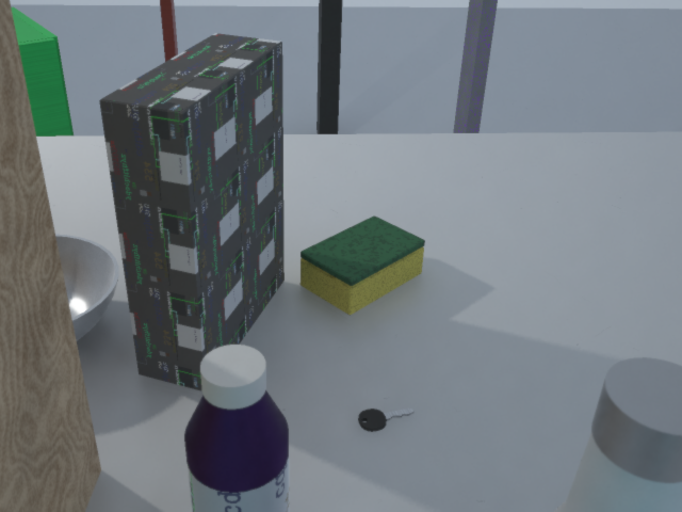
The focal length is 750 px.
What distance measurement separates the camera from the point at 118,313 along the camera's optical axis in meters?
0.602

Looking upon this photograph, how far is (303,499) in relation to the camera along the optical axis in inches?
17.73

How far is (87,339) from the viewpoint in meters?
0.572

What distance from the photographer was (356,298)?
604 mm

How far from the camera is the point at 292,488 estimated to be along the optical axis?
1.502ft

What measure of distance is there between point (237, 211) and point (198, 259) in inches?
2.32

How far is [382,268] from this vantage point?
614 millimetres

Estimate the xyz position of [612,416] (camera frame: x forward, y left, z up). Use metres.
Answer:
(0.196, -0.071, -0.042)

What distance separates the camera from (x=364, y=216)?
754mm

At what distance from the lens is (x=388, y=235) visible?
65.2 centimetres

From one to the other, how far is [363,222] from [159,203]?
0.254 meters

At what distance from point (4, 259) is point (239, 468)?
13.9 centimetres

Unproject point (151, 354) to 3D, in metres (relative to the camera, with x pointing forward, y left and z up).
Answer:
(0.524, 0.134, -0.070)

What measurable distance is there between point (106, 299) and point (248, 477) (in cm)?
24.3

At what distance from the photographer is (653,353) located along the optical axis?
22.93 inches

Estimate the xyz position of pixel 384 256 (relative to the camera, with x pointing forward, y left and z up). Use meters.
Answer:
(0.622, -0.036, 0.000)

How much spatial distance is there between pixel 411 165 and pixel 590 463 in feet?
2.193
